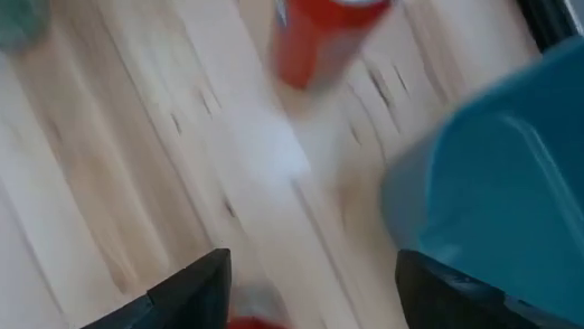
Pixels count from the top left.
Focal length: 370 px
Question: If you reflected this image in a mirror held along its side edge, would the reflection show the red can seen at 323,27 to the left or right of the green can seen at 5,22?
(A) right
(B) left
Answer: B

Question: Which way should the blue bin seen at 507,195 slide to get farther from the centre of the photo, right or left?
(A) left
(B) right
Answer: B

Question: A stop to keep the green can seen at 5,22 from being shoved away by the gripper should go on which side of the green can seen at 5,22, right or left, in the camera's view?
(A) right
(B) left
Answer: B

